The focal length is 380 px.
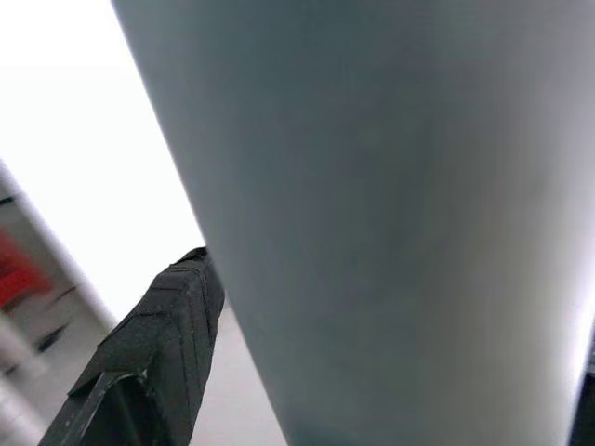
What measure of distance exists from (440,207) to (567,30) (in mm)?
39

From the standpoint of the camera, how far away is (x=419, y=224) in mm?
58

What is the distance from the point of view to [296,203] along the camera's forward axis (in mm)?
60

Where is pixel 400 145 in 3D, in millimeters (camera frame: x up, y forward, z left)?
(11, 56, -15)

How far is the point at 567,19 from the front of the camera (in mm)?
67

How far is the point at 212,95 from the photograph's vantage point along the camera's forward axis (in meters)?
0.073

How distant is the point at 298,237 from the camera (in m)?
0.060

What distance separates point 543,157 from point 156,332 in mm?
74

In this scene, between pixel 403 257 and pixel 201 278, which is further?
pixel 201 278

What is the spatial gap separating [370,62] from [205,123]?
0.104 ft

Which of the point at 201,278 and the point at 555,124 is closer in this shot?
the point at 555,124

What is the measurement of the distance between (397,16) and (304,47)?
0.024 m

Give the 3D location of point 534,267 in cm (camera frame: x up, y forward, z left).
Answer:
(-0.8, 6.2, -3.9)

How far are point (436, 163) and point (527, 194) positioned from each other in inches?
0.96

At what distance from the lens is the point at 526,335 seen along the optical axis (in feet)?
0.198

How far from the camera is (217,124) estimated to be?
68 millimetres

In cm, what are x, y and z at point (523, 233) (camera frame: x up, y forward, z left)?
(-0.3, 6.6, -4.0)

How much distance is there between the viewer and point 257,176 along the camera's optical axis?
60 mm

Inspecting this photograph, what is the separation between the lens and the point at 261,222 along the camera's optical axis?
0.063 m
